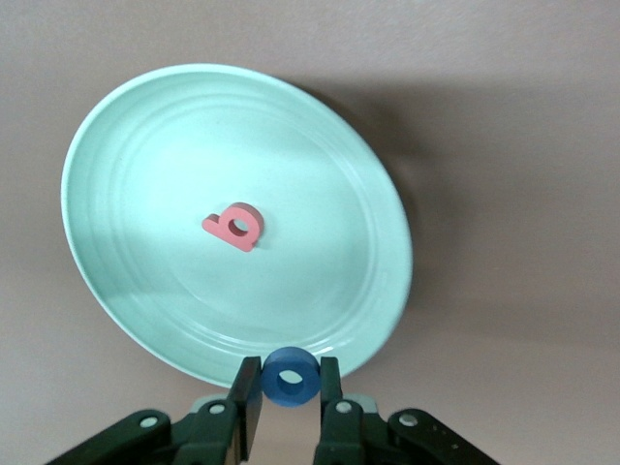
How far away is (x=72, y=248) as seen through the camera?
0.724 feet

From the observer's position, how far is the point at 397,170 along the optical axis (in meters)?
0.19

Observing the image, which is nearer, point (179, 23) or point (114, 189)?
point (179, 23)

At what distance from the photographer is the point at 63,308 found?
28.5 centimetres

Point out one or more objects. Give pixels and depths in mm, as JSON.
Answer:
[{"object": "green plate", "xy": [145, 144], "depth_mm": 202}]

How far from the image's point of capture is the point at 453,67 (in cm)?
16.9

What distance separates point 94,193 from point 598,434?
0.35 meters

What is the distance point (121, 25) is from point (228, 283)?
0.15 meters

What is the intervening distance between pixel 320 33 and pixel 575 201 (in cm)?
14.9

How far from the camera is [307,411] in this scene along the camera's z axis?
10.95 inches

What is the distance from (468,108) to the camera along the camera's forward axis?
0.17 m

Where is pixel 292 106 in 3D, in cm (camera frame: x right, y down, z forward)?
(-1.0, -6.0, 17.2)

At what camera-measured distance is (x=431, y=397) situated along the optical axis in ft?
0.84

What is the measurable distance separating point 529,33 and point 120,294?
26.2 cm

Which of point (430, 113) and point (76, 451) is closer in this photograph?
point (76, 451)

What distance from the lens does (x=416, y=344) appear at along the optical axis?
0.24 m

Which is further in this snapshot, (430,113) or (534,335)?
(534,335)

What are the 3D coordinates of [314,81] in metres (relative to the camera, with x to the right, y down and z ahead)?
(0.001, -0.076, 0.183)
